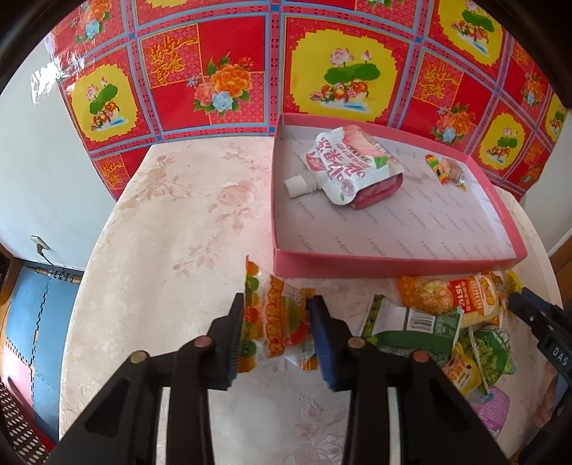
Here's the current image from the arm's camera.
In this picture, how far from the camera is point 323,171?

167 mm

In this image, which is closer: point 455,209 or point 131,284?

point 131,284

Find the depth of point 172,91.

178 mm

